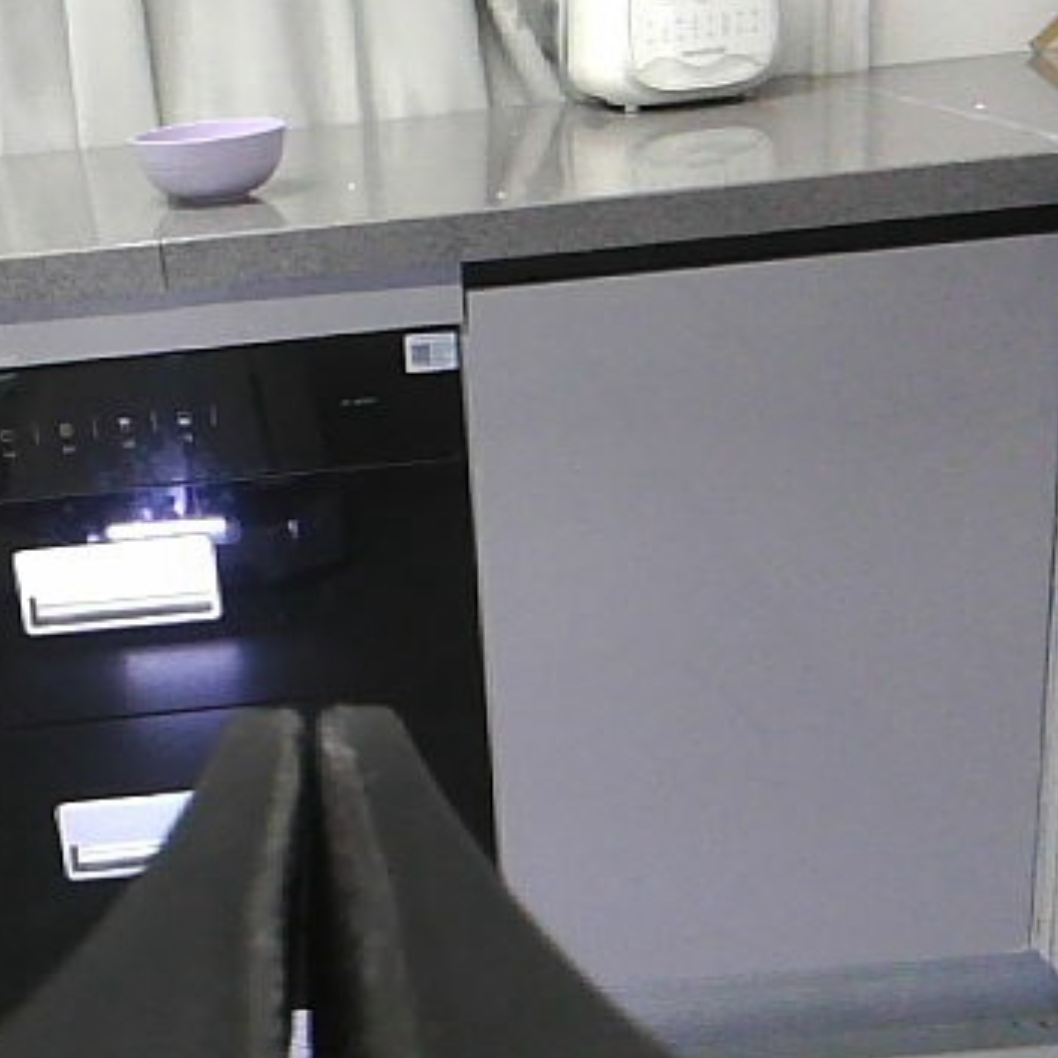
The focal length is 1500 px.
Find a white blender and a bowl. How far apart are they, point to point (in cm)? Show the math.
White blender: pixel (671, 19), depth ≈ 147.8 cm
Bowl: pixel (217, 160), depth ≈ 121.4 cm
Gap across the image ≈ 47.0 cm
Depth gap = 147.8 - 121.4 = 26.4 cm
Straight-line distance = sqrt(gap across the image^2 + depth gap^2) = sqrt(47.0^2 + 26.4^2) = 53.9 cm
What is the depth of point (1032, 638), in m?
1.24
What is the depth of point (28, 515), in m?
1.21
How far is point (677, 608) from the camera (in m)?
1.23
